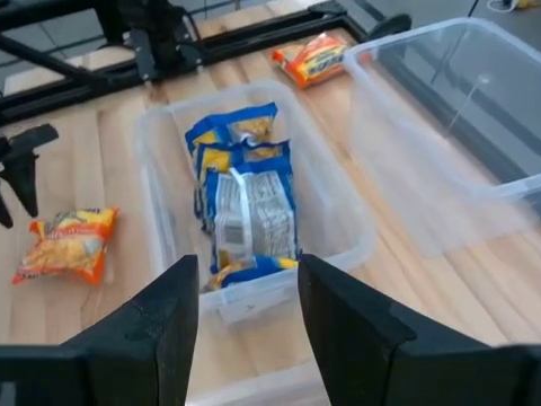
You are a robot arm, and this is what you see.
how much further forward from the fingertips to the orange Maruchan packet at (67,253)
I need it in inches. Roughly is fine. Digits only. 12
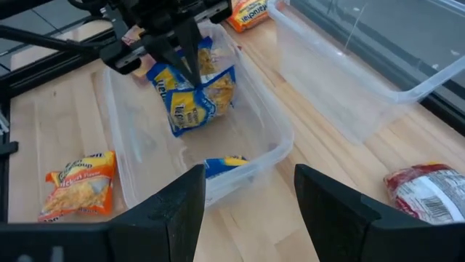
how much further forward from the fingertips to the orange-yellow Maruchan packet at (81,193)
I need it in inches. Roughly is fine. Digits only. 8
